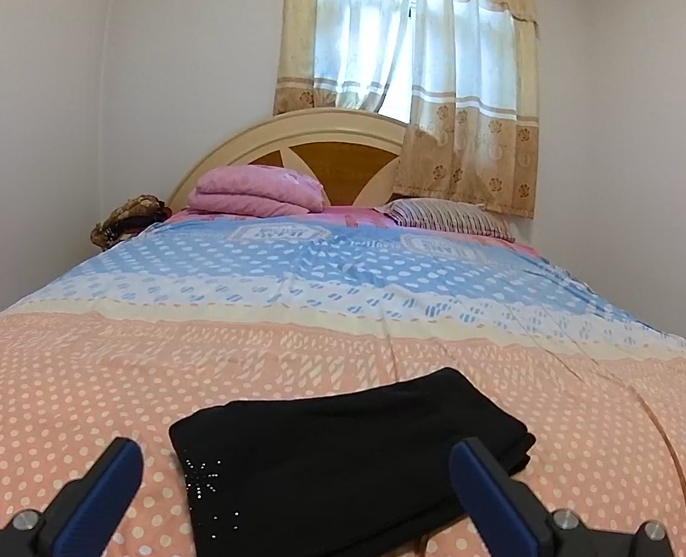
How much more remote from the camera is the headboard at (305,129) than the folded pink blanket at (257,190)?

1.1 feet

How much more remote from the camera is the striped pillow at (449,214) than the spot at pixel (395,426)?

4.6 feet

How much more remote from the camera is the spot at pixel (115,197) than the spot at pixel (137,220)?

1.0 feet

